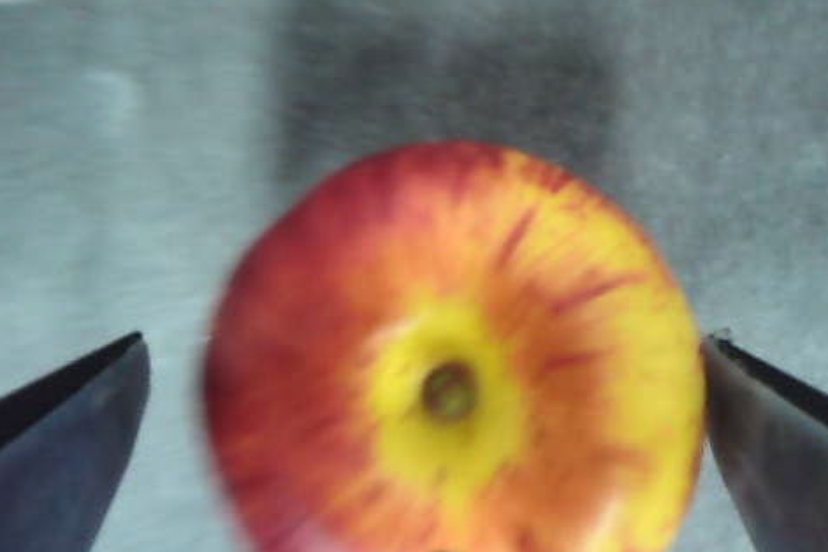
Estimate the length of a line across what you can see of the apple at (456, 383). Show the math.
True size: about 6.8 cm
Edge pixels: (203, 383), (704, 383)
Apparent size = 704 - 203 = 501 px
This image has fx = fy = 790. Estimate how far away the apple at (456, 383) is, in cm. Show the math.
Depth = focal length * true size / apparent size = 790 * 6.8 / 501 = 10.7 cm
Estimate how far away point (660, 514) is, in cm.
10.1
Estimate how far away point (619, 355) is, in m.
0.101
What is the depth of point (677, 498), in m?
0.103
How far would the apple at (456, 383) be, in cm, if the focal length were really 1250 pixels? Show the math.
Depth = focal length * true size / apparent size = 1250 * 6.8 / 501 = 17.0 cm
